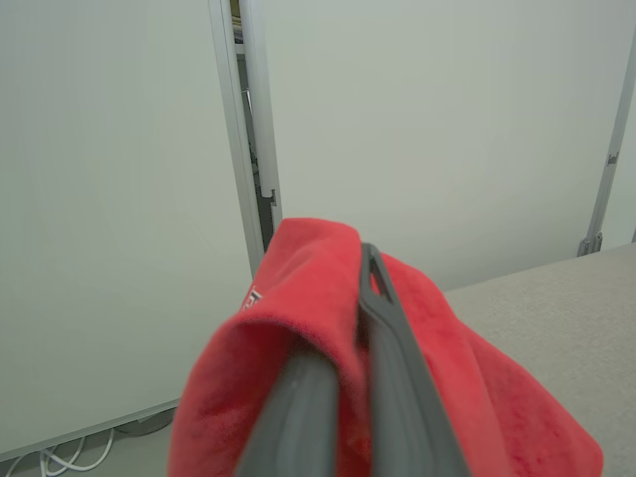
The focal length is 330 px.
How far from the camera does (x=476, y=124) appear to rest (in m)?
0.688

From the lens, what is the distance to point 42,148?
1.640 ft

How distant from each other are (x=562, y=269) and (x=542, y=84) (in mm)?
458

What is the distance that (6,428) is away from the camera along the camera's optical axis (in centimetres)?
63.2

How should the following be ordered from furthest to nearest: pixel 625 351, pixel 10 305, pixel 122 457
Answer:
pixel 122 457, pixel 10 305, pixel 625 351

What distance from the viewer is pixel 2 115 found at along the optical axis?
18.54 inches

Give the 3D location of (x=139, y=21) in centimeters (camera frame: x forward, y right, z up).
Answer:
(47.7, -25.5, 31.0)

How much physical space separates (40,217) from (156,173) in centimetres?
17.9

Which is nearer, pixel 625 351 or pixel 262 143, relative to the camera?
pixel 625 351

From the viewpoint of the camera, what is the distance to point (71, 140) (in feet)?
1.666

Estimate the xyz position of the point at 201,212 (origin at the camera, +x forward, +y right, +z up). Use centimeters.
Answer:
(60.5, -20.7, 4.7)

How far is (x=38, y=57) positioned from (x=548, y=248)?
1231 millimetres

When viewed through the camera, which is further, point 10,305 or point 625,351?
point 10,305

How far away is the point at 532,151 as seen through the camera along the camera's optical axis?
2.500 ft

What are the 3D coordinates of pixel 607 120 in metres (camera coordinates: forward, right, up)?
(0.795, 0.813, 0.333)

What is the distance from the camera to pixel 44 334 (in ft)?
1.950

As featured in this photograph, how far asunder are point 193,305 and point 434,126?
615mm

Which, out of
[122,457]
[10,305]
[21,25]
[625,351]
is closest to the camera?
[625,351]

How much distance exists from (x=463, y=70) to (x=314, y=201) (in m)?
0.412

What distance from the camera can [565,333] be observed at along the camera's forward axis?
14.97 inches

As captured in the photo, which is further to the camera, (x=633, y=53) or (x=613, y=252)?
(x=633, y=53)

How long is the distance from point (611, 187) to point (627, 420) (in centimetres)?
92.5

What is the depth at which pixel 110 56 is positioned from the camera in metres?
0.483
